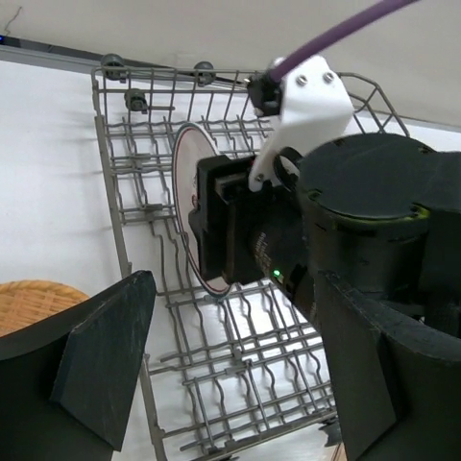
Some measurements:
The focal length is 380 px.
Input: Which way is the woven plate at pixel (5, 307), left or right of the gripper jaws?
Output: left
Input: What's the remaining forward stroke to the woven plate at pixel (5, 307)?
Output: 8.9 cm
